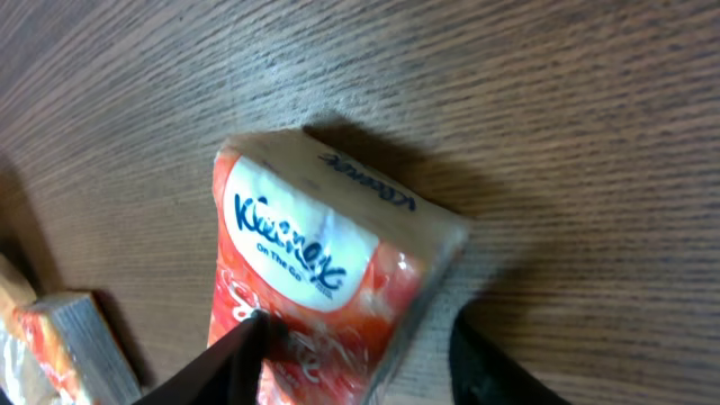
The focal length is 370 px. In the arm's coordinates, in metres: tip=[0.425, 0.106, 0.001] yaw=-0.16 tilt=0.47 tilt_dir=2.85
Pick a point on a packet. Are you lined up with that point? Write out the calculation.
Packet: pixel (339, 246)
Spot straight below the gripper: (355, 335)
Offset right in the image ≈ 0.003 m
Offset up in the image ≈ 0.032 m
Image right, in the arm's axes = (cos(yaw), sin(yaw)) = (cos(-0.16), sin(-0.16)) = (0.987, -0.159)
Image up, in the arm's axes = (-sin(yaw), cos(yaw)) = (0.159, 0.987)
Move = offset right * image right + offset up * image up = 0.003 * (0.987, -0.159) + 0.032 * (0.159, 0.987) = (0.008, 0.031) m
New position = tip + move = (0.425, 0.106) + (0.008, 0.031) = (0.433, 0.137) m
Length of the move = sqrt(0.008^2 + 0.031^2) = 0.032 m
Lined up (within 0.02 m)? 0.032 >= 0.02, so no
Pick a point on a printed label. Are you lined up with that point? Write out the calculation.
Printed label: pixel (304, 246)
Spot straight below the gripper: (355, 335)
Offset right in the image ≈ -0.005 m
Offset up in the image ≈ 0.031 m
Image right, in the arm's axes = (cos(yaw), sin(yaw)) = (cos(-0.16), sin(-0.16)) = (0.987, -0.159)
Image up, in the arm's axes = (-sin(yaw), cos(yaw)) = (0.159, 0.987)
Move = offset right * image right + offset up * image up = -0.005 * (0.987, -0.159) + 0.031 * (0.159, 0.987) = (0.000, 0.031) m
New position = tip + move = (0.425, 0.106) + (0.000, 0.031) = (0.425, 0.137) m
Length of the move = sqrt(0.000^2 + 0.031^2) = 0.031 m
Lined up (within 0.02 m)? 0.031 >= 0.02, so no
